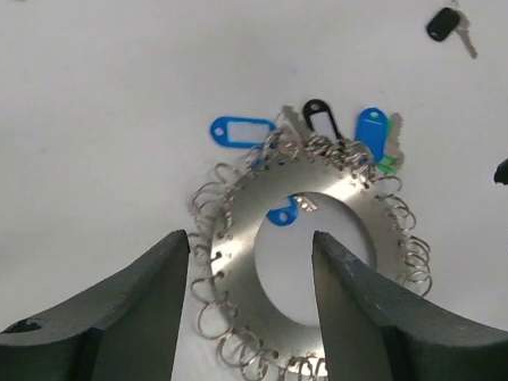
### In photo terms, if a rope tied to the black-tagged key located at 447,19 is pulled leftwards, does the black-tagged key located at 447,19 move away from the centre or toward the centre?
toward the centre

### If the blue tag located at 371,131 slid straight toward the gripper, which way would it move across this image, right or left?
left

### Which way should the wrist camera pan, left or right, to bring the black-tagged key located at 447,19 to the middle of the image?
right

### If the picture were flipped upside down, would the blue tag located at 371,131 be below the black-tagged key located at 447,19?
no

